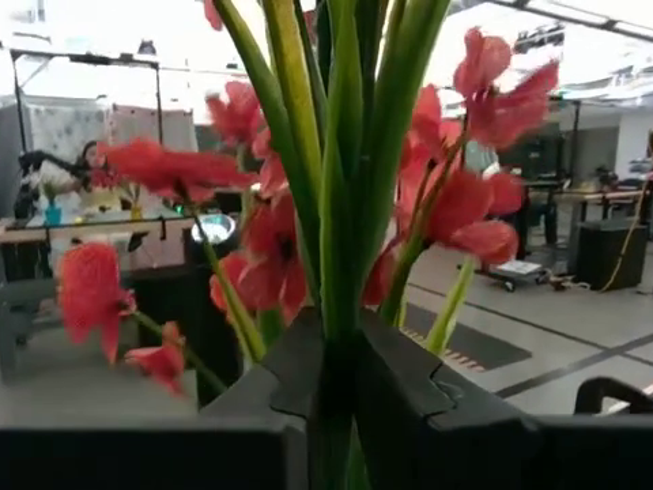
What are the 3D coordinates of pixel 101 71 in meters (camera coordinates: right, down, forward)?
(-1.552, -1.194, 2.923)

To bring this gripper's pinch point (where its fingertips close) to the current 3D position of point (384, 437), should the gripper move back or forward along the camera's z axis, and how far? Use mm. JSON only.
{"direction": "back", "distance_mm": 37}

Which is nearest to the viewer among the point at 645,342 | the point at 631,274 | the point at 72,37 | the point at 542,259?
the point at 645,342

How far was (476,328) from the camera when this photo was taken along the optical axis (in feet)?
10.109

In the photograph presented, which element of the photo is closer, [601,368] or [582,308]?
[601,368]

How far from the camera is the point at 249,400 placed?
0.203ft

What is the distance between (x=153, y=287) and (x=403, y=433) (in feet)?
8.077

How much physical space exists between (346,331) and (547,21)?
5.177m

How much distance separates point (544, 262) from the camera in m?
4.282

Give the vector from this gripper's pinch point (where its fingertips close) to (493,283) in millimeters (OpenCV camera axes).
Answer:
(1519, 338, 4044)

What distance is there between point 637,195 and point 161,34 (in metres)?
4.576

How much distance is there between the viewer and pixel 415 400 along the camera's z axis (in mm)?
63

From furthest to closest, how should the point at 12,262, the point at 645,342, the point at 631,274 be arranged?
1. the point at 631,274
2. the point at 645,342
3. the point at 12,262

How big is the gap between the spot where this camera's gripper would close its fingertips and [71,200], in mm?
2753

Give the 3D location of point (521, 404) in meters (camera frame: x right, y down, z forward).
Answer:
(0.921, 0.760, 2.138)

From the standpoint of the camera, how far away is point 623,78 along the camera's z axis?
14.733 ft

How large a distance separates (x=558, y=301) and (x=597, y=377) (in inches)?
134.09

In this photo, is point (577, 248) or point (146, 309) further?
point (577, 248)

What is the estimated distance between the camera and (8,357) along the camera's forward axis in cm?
227.9

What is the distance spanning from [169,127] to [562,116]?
12.353 feet

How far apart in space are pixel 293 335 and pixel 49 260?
2.696 metres

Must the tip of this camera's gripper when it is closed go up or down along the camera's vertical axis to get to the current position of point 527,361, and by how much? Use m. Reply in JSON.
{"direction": "down", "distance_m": 0.647}

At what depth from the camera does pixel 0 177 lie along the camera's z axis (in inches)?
126.79

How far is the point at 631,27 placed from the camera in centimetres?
435.3

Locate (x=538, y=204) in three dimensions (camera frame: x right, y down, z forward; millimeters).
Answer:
(2042, -388, 4414)

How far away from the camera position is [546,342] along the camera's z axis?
2839 mm

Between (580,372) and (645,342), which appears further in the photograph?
(645,342)
